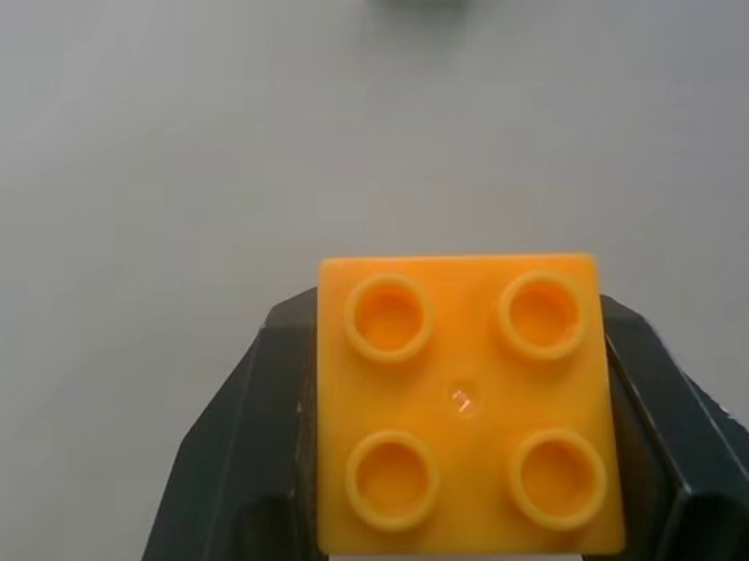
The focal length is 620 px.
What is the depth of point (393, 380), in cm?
7.0
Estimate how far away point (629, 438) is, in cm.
6.5
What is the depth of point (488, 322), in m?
0.07
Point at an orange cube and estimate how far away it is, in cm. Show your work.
Position in the image: (468, 443)
Edge pixels: (471, 257), (471, 552)
Apparent size = 552 - 257 = 295 px
True size ≈ 3.3 cm
Distance from the camera = focal length × true size / apparent size = 620 × 3.3 / 295 = 6.9 cm
